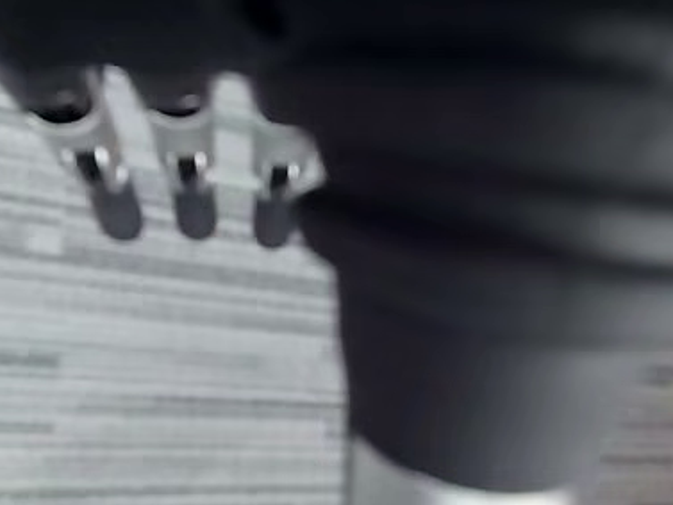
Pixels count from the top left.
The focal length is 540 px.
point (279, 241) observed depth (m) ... 0.18
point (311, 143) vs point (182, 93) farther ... point (182, 93)
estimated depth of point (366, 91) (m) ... 0.06
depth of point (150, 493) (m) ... 0.55
